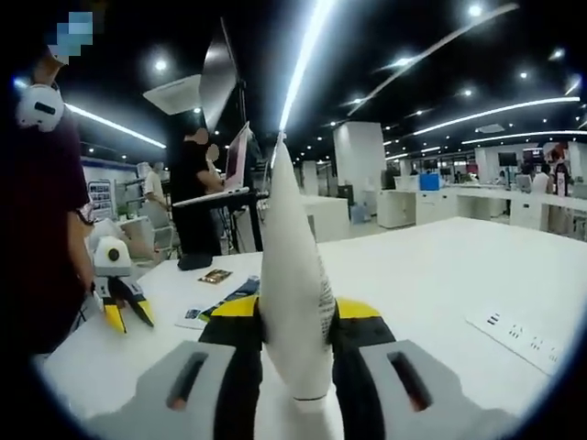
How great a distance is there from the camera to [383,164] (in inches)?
173.94

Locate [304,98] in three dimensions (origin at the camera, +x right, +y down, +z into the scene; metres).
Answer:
(0.137, -2.384, 3.486)

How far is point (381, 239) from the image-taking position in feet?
1.71

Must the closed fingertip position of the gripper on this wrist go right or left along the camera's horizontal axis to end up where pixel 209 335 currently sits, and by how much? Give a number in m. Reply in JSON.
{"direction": "left", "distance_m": 0.047}

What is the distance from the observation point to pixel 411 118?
4.07m

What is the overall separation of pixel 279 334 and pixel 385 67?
11.723 feet

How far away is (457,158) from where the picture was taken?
13.004ft

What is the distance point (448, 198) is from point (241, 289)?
2408 millimetres

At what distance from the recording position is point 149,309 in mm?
196

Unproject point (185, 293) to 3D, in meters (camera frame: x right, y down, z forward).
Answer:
(-0.210, 0.150, 0.299)

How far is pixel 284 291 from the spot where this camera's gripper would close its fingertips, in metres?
0.05

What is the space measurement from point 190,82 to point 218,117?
1975 millimetres

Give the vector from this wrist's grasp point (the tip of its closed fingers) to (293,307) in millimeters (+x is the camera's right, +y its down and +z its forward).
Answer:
(-13, -14, -49)

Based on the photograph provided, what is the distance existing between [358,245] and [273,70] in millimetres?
3092

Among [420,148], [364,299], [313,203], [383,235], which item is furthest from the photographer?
[420,148]

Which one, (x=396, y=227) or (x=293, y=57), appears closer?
(x=293, y=57)

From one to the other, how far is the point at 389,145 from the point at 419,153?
97.6 cm

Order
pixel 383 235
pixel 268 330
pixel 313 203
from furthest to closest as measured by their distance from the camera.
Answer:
pixel 313 203, pixel 383 235, pixel 268 330

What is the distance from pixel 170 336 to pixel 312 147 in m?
5.57

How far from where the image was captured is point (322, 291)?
84 mm

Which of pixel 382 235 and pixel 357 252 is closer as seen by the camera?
pixel 357 252

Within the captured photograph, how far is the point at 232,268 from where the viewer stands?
0.43m

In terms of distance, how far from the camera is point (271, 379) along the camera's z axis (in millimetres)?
129

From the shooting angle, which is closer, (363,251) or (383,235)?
(363,251)

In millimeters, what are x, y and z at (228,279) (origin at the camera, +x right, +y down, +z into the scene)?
(-141, 134, 367)

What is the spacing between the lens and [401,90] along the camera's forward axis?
2.94 m

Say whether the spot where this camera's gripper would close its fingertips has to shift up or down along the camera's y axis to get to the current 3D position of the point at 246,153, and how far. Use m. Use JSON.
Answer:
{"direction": "up", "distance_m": 0.265}
